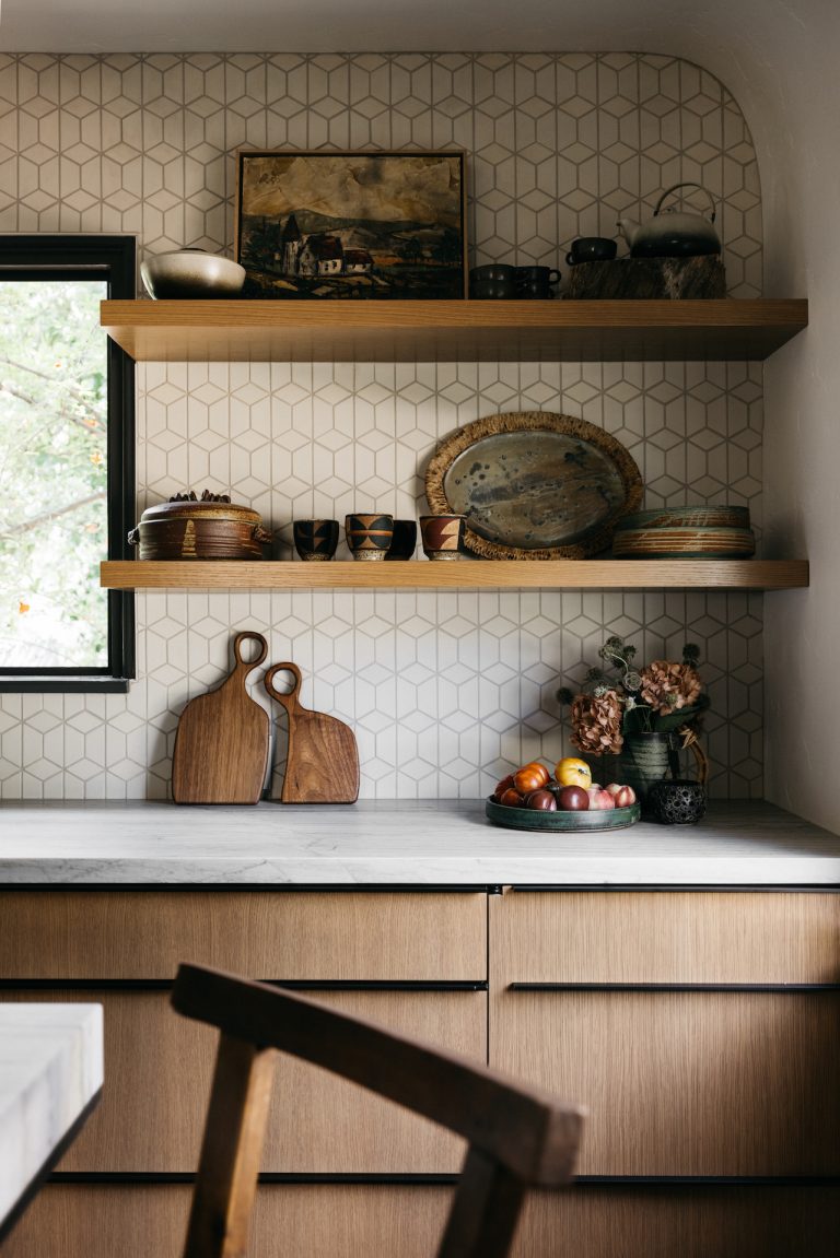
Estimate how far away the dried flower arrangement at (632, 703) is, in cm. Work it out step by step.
Opposite edges: (556, 699), (708, 699)
True size ≈ 35.2 cm
Size in the image = 708 - 556 = 152 px
Focal length ≈ 1010 px
Depth = focal length × true size / size in the image = 1010 × 35.2 / 152 = 233.9 cm
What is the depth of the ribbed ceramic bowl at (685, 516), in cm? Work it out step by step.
Opposite edges: (624, 519), (749, 518)
True size ≈ 28.5 cm
Size in the image = √((749 - 624)² + (519 - 518)²) = 125 px
Depth = focal length × true size / size in the image = 1010 × 28.5 / 125 = 230.3 cm
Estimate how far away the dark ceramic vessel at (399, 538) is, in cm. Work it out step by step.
Opposite edges: (408, 520), (398, 561)
True size ≈ 10.1 cm
Size in the image = √((408 - 398)² + (561 - 520)²) = 42 px
Depth = focal length × true size / size in the image = 1010 × 10.1 / 42 = 242.9 cm
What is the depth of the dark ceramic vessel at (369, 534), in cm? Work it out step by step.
Opposite edges: (345, 537), (393, 537)
True size ≈ 11.0 cm
Size in the image = 393 - 345 = 48 px
Depth = focal length × true size / size in the image = 1010 × 11.0 / 48 = 231.5 cm
